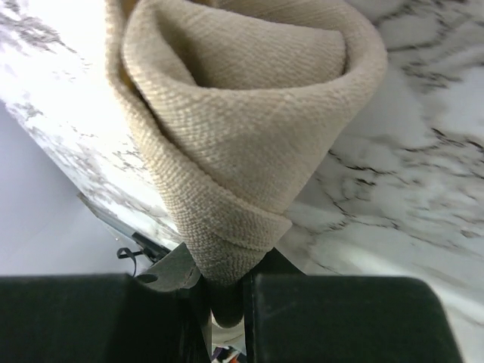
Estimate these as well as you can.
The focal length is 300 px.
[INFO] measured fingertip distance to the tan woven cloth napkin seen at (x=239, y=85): 9.2 cm.
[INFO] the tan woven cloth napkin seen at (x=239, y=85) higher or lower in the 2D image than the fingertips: Higher.
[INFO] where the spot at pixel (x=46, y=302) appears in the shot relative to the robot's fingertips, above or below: Below.
